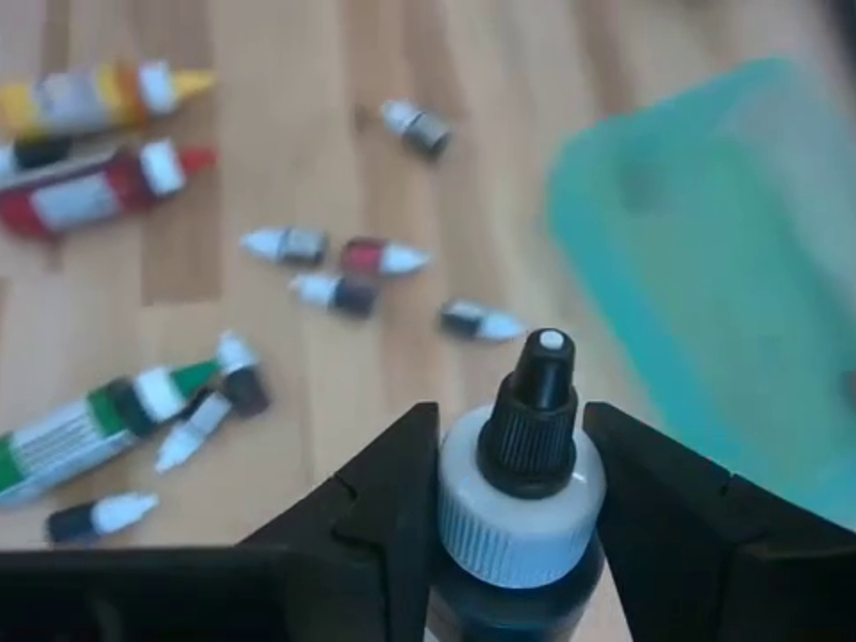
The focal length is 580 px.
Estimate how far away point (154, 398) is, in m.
0.296
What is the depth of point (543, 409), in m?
0.082
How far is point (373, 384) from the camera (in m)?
0.342
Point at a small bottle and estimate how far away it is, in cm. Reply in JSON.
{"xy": [49, 202], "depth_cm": 31.6}
